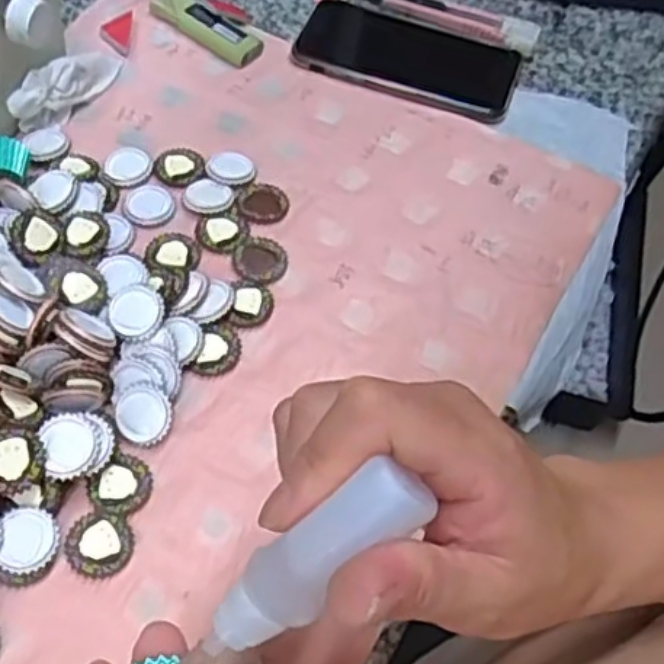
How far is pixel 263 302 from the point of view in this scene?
1.385ft

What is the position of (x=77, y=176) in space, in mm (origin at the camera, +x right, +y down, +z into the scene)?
(-140, -86, 442)

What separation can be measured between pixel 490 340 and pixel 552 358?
0.109 ft

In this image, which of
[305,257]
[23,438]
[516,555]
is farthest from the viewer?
[305,257]

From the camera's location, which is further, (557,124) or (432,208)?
(557,124)

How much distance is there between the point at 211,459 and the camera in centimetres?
37.6

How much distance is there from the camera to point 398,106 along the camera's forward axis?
0.527m

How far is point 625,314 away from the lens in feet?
4.558

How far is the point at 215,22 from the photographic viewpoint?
0.532 m

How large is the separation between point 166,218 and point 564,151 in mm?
249

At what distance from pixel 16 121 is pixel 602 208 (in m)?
0.339

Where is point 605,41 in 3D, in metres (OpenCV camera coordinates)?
(0.184, -0.199, 0.601)

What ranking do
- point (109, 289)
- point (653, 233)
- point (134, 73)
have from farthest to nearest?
1. point (653, 233)
2. point (134, 73)
3. point (109, 289)

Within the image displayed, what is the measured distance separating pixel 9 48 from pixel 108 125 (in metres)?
0.073

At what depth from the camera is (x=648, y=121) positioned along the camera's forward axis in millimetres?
561

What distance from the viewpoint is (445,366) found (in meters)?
0.424

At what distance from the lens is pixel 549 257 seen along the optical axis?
0.475 metres

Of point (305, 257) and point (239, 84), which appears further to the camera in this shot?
point (239, 84)

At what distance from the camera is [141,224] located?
44.3 cm

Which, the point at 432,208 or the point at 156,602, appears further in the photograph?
the point at 432,208

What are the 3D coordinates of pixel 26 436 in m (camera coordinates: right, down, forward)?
(-0.127, 0.044, 0.329)

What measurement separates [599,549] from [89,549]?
199 millimetres

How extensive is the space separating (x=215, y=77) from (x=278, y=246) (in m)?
0.142
